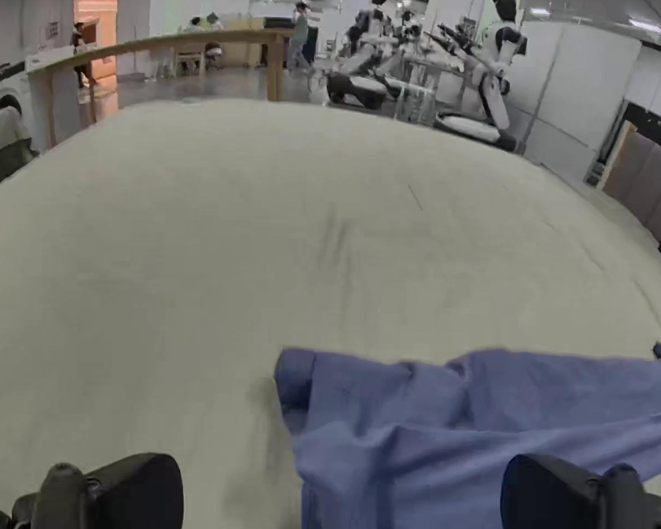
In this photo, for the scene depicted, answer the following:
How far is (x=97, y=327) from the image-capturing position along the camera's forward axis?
0.206 m

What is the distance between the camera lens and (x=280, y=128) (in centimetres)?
69.6

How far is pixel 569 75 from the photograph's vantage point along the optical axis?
2172 mm

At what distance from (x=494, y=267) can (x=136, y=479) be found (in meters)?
0.387

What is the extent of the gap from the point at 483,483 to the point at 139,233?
38.6cm

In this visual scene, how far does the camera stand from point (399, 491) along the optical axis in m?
0.129

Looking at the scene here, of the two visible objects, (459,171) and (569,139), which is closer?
(459,171)

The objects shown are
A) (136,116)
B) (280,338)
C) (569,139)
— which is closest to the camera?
(280,338)

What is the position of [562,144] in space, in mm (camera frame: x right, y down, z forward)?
(2250, -1283, 2423)

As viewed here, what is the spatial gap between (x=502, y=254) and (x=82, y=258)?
1.654 ft

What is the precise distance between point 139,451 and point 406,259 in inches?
11.68

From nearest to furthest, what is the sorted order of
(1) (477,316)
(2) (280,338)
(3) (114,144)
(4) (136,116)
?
(2) (280,338)
(1) (477,316)
(3) (114,144)
(4) (136,116)

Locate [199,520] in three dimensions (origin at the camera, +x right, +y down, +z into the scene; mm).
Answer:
(-73, 133, 119)

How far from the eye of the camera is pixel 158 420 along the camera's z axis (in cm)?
16.0

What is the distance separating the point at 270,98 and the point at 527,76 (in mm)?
3102

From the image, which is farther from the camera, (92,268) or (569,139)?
(569,139)

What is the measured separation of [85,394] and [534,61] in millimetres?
4288

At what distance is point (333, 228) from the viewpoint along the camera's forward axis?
1.174ft

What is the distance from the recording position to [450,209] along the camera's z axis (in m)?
0.461

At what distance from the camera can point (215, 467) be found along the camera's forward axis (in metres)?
0.145

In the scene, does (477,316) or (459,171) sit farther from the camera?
(459,171)

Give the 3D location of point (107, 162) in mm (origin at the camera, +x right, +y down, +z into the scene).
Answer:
(-425, -211, 492)

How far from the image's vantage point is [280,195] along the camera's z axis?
0.410 meters
